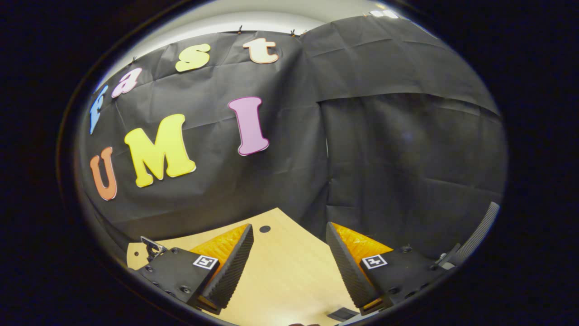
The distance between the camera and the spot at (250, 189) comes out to 33 inches.
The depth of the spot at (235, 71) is 26 inches.
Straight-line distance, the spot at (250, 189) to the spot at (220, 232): 14 inches.
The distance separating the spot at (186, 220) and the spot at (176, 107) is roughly 27 inches.
